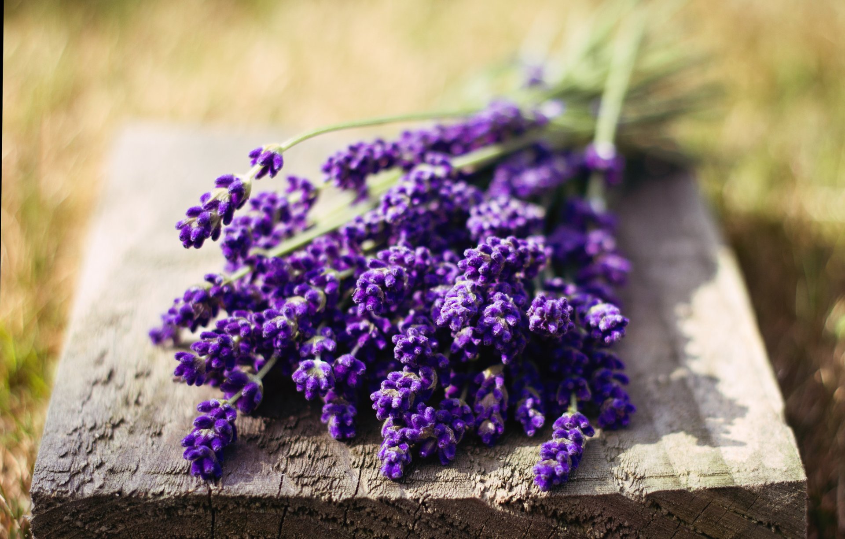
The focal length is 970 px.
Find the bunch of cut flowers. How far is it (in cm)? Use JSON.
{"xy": [437, 269], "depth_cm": 34.1}
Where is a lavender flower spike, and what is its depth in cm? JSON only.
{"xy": [562, 450], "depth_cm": 31.4}
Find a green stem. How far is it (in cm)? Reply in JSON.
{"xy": [379, 190], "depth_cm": 38.7}
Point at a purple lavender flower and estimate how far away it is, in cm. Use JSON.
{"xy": [270, 219], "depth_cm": 35.6}
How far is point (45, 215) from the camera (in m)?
0.50
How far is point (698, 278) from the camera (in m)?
0.43
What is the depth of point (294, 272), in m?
0.35
